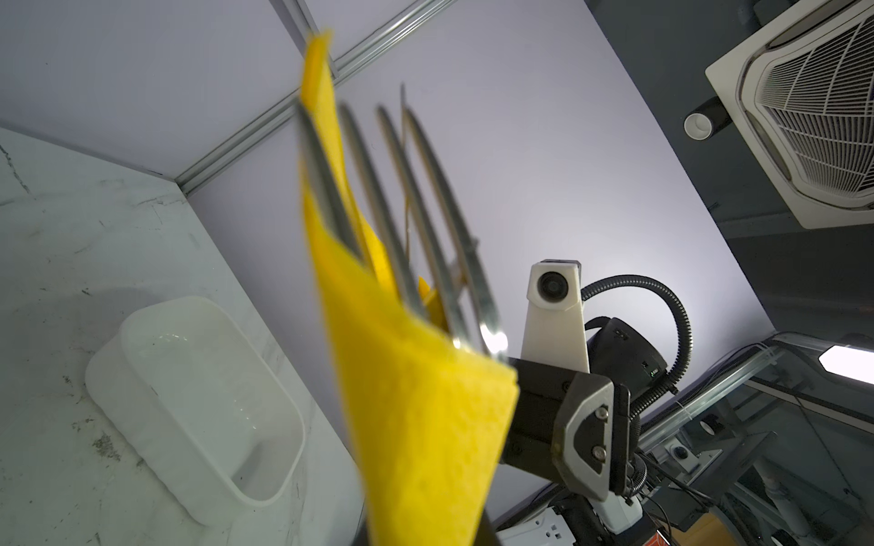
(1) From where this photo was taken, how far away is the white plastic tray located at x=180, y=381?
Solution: Approximately 39.2 centimeters
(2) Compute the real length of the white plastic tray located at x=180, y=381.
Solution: Approximately 23.7 centimeters
